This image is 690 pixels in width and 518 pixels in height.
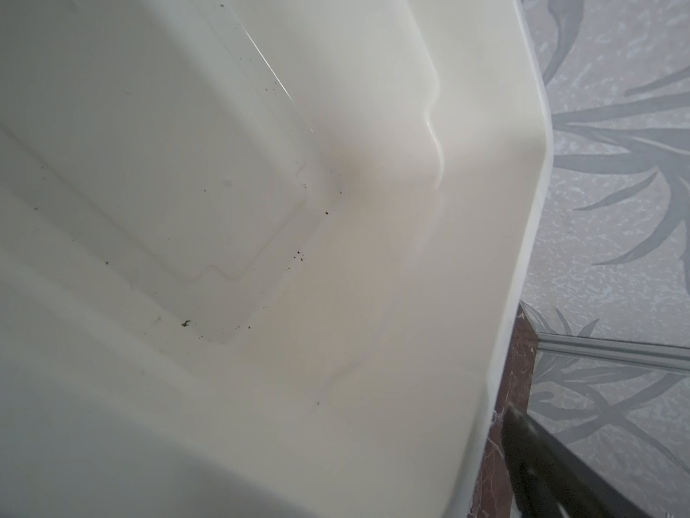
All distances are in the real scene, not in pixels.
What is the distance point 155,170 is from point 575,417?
31.64 inches

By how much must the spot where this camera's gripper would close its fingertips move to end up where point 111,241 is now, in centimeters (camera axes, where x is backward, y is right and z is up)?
(-9.7, -15.1, 6.1)

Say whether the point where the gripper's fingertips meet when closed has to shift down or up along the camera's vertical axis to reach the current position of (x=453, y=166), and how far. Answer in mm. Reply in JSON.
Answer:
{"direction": "up", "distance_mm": 116}

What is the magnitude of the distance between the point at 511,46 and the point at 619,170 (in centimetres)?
33.5

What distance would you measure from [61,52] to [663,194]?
1.988 feet

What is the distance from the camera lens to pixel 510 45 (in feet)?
0.521

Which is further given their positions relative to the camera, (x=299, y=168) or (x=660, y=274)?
(x=660, y=274)

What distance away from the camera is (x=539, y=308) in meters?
0.633

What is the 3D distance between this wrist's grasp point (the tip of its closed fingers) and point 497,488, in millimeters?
551

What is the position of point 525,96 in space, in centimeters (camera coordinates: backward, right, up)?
(-17.0, 10.9, 9.2)

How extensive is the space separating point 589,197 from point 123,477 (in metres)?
0.549

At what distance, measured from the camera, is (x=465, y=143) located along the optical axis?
8.11 inches

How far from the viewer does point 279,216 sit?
24.9cm

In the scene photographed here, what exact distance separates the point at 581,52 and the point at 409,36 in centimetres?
25.4

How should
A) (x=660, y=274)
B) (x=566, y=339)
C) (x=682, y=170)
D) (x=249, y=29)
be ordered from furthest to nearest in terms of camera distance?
(x=566, y=339), (x=660, y=274), (x=682, y=170), (x=249, y=29)

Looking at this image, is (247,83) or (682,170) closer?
(247,83)

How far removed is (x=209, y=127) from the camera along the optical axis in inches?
8.46

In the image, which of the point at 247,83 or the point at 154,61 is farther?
the point at 247,83

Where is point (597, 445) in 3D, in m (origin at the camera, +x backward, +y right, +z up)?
(-0.536, 0.487, -0.335)

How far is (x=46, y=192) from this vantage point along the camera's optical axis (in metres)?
0.174

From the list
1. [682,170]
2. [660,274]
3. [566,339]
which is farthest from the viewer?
[566,339]

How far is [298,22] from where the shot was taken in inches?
8.29

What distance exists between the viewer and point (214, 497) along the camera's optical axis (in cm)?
10.0

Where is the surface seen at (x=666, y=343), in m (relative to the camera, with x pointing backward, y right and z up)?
(-0.529, 0.622, -0.152)

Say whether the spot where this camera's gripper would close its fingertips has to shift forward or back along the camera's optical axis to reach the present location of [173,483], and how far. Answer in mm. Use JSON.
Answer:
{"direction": "back", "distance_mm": 18}

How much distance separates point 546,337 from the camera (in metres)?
0.679

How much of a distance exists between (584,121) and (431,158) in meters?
0.268
